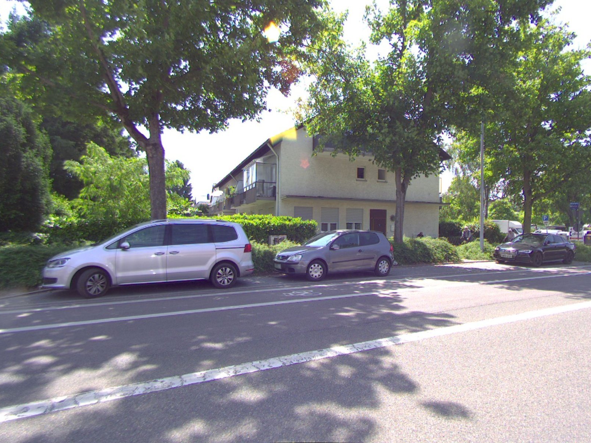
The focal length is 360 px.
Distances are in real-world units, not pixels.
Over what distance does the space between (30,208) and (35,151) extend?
2092 mm

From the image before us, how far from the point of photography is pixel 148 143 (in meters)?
11.6

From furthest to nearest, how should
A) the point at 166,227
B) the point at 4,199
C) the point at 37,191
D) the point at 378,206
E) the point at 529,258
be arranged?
1. the point at 378,206
2. the point at 529,258
3. the point at 37,191
4. the point at 4,199
5. the point at 166,227

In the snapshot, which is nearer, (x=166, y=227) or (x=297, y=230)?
(x=166, y=227)

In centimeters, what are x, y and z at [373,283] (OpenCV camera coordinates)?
(209, 160, 961)

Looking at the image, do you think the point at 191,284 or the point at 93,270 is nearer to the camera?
the point at 93,270

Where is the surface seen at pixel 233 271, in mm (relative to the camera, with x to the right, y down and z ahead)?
(-1590, 1263, 9573)

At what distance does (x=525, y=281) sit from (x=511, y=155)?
1221cm

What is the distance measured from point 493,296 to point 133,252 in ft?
26.1

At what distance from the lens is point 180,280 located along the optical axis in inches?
397

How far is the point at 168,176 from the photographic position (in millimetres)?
15545

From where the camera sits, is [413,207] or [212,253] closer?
[212,253]

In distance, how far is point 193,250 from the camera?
9.06m

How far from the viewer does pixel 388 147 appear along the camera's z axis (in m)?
15.7

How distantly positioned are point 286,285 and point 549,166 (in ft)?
70.7

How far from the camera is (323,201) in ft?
76.2

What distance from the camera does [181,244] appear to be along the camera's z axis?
8.95 metres

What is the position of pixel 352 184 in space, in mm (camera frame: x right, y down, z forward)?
(3765, -2343, 23928)

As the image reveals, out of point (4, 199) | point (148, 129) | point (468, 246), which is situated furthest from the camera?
point (468, 246)

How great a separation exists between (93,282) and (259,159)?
15704 millimetres

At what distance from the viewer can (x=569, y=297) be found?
714cm

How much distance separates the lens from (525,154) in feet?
67.4

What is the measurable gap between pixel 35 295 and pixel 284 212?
1524 cm
